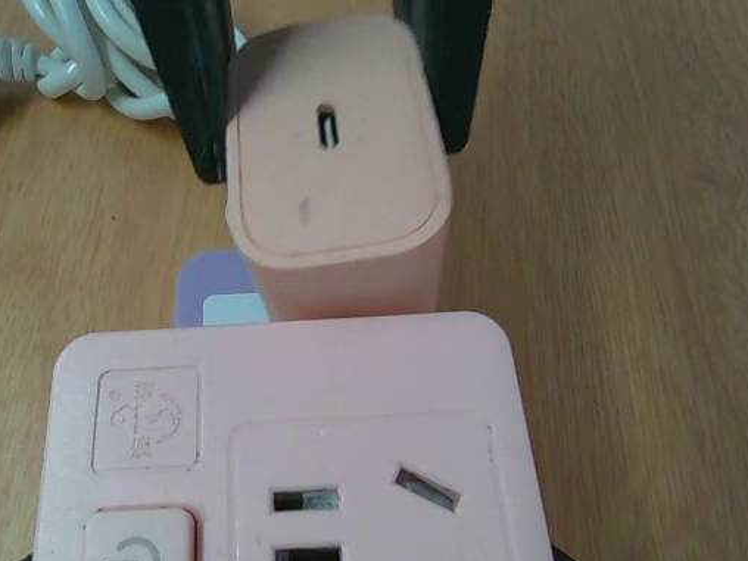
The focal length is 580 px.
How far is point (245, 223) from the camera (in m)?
0.071
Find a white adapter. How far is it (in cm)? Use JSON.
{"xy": [290, 516], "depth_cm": 6.5}
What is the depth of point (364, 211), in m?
0.069
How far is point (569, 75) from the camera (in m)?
0.220
